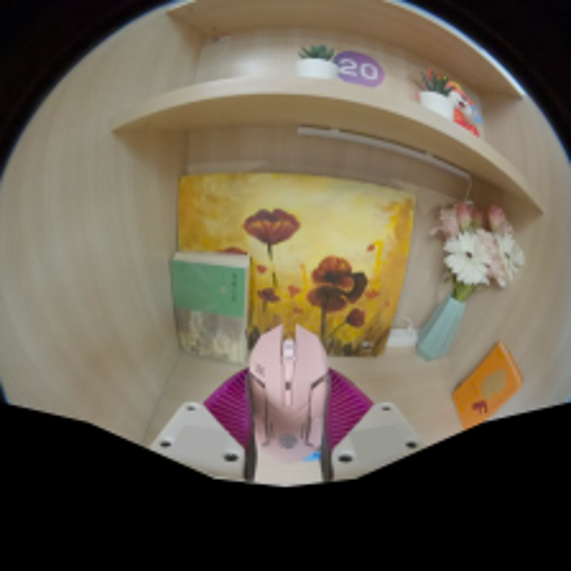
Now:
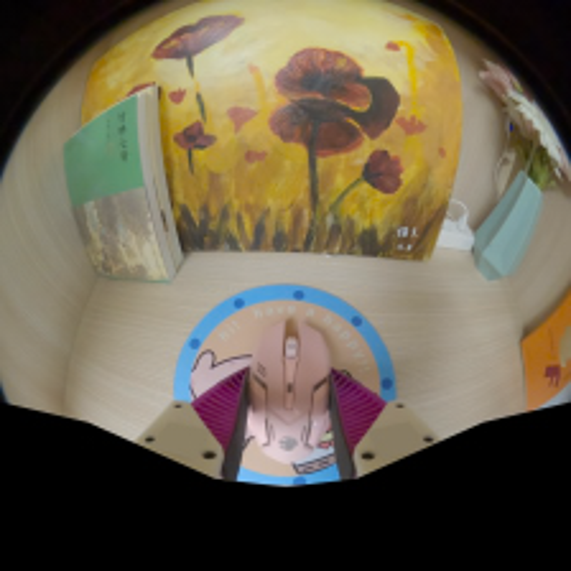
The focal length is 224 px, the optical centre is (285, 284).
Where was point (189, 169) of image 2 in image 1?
[263, 310]
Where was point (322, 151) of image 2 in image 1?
[328, 310]
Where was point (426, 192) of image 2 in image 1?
[378, 324]
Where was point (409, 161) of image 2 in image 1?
[369, 311]
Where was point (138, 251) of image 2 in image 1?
[228, 346]
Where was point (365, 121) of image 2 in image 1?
[349, 295]
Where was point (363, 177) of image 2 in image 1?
[346, 321]
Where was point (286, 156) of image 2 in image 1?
[312, 312]
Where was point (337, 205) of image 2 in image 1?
[333, 334]
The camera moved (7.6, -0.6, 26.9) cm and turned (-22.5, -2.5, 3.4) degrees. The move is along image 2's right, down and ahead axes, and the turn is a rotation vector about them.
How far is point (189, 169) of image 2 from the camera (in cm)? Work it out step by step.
Match in image 1: (263, 310)
Lens distortion: too large to triangulate
Depth ≈ 20.4 cm
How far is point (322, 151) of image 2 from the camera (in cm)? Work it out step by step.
Match in image 1: (328, 310)
Lens distortion: too large to triangulate
Depth ≈ 18.6 cm
